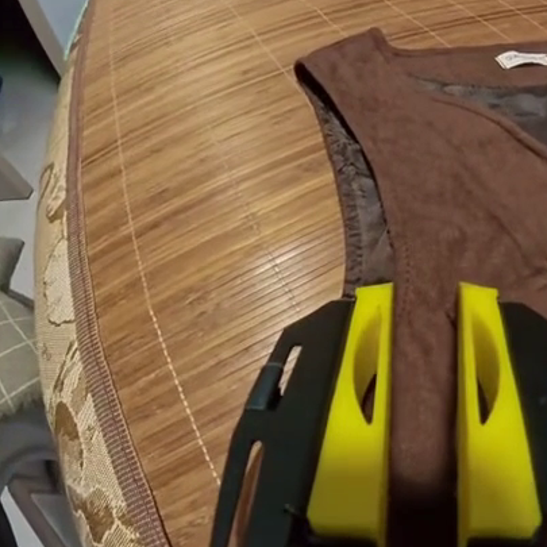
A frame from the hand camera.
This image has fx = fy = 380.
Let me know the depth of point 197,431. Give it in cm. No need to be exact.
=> About 17 cm.
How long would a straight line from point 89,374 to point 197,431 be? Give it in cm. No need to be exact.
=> About 8 cm.
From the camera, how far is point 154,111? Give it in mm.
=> About 310 mm.
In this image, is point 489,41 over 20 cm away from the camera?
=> Yes.
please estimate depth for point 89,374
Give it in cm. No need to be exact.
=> About 20 cm.
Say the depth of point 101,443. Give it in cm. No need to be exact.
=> About 19 cm.
